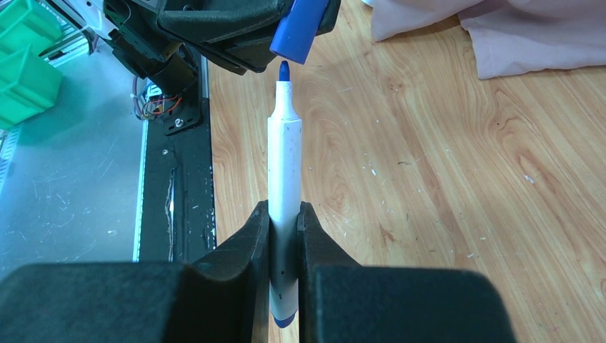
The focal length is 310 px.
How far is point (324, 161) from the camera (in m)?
0.39
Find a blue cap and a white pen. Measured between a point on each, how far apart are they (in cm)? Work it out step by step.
Blue cap: at (299, 24), depth ≈ 9.7 cm
White pen: at (284, 128), depth ≈ 10.7 cm
Gap across the image ≈ 3.2 cm
Depth gap = 10.7 - 9.7 = 1.0 cm
Distance = sqrt(gap across the image^2 + depth gap^2) = sqrt(3.2^2 + 1.0^2) = 3.4 cm
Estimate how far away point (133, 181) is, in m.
0.48
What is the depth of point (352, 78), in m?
0.43
